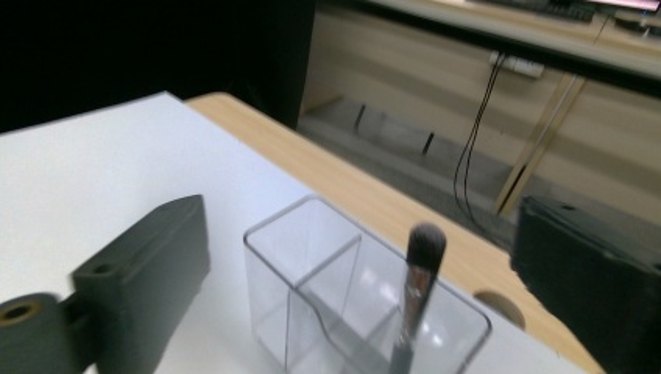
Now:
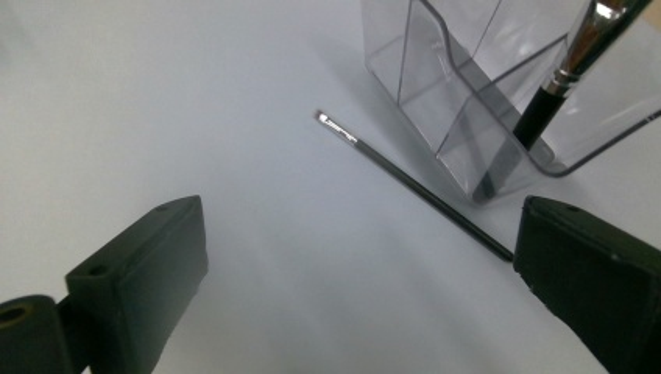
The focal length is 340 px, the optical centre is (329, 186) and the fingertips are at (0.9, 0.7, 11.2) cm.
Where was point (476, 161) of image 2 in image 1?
out of view
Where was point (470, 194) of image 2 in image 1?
out of view
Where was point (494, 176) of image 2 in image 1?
out of view
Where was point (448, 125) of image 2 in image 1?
out of view
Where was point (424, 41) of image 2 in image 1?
[301, 308]
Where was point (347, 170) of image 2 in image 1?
out of view
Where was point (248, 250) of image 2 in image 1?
out of view
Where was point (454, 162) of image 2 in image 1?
out of view
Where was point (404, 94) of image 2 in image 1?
[290, 359]
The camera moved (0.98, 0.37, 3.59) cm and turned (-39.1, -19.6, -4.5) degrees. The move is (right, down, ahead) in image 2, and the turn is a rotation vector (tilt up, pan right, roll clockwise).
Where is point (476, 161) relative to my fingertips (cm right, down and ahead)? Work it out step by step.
Same point in image 1: out of view, so can't triangulate
Depth ≈ 15.7 cm
Right of the camera = (x - centre x) · depth / focal length = (476 - 329) · 15.7 / 340 = 6.8 cm
Down from the camera = (y - centre y) · depth / focal length = (161 - 186) · 15.7 / 340 = -1.2 cm
From the fingertips = (right, down, depth) - fingertips = (6.8, -1.2, 15.7) - (0.9, 0.7, 11.2) = (5.9, -1.9, 4.5) cm
Is that point where the fingertips would close? no
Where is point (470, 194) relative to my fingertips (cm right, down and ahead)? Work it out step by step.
Same point in image 1: out of view, so can't triangulate
Depth ≈ 19.5 cm
Right of the camera = (x - centre x) · depth / focal length = (470 - 329) · 19.5 / 340 = 8.1 cm
Down from the camera = (y - centre y) · depth / focal length = (194 - 186) · 19.5 / 340 = 0.5 cm
From the fingertips = (right, down, depth) - fingertips = (8.1, 0.5, 19.5) - (0.9, 0.7, 11.2) = (7.2, -0.2, 8.3) cm
Is that point where the fingertips would close? no
